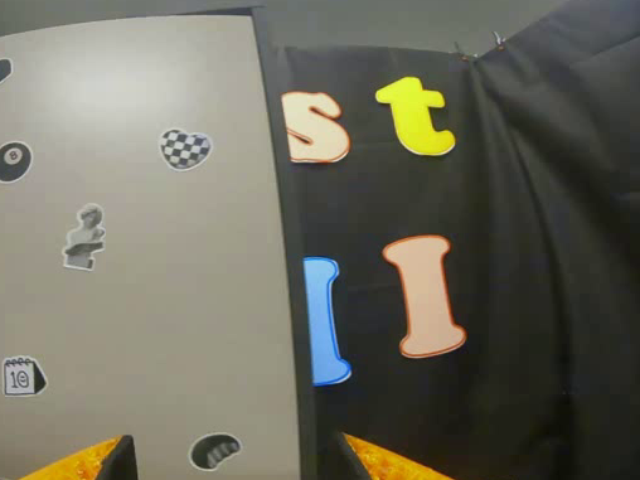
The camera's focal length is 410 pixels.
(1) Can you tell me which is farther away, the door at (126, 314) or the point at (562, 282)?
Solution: The point at (562, 282)
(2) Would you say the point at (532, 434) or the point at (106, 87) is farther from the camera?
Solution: The point at (532, 434)
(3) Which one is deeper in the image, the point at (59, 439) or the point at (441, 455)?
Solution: The point at (441, 455)
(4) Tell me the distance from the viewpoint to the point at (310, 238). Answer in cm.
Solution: 89.0 centimetres
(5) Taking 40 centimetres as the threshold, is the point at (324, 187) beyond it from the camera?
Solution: Yep
